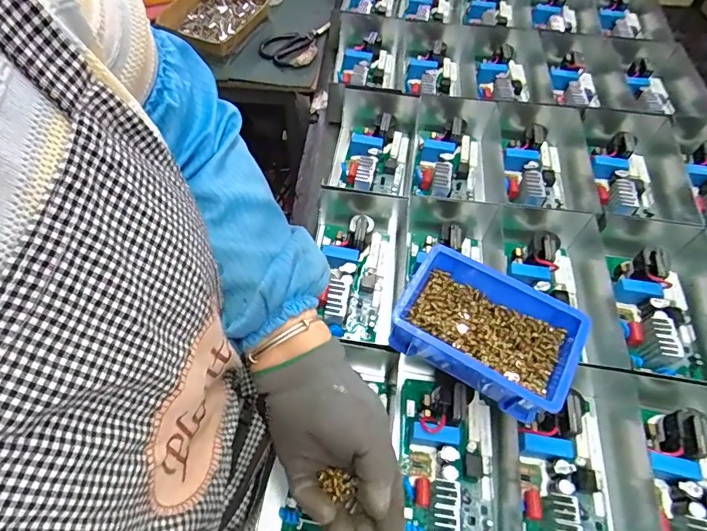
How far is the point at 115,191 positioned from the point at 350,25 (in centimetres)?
72.9

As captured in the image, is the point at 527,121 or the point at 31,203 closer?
the point at 31,203

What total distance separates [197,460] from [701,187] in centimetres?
69.2

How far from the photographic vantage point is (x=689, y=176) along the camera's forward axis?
0.65m

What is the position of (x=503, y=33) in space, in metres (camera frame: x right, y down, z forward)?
(0.236, -0.370, 0.757)

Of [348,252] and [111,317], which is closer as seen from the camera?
[111,317]

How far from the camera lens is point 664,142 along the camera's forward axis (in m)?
0.73

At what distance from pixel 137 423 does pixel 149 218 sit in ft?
0.31

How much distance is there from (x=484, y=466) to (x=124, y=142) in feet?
1.34

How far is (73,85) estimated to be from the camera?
6.87 inches

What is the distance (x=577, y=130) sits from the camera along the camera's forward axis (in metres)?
0.67

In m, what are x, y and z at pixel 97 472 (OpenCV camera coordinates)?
(-0.105, 0.085, 0.179)

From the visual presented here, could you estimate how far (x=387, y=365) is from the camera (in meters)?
0.50

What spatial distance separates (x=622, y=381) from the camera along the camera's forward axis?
499 mm

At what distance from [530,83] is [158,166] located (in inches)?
27.49

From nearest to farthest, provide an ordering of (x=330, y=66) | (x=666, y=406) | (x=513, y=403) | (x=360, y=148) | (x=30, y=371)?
(x=30, y=371) → (x=513, y=403) → (x=666, y=406) → (x=360, y=148) → (x=330, y=66)

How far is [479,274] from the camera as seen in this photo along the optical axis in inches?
17.19

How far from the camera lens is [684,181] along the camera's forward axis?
2.130 feet

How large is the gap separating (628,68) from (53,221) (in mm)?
883

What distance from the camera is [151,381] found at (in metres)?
0.20

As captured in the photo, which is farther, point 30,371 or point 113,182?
point 113,182

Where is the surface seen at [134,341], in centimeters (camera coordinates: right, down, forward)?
(-9.3, 3.2, 18.7)

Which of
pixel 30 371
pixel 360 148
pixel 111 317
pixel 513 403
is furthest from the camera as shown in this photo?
pixel 360 148
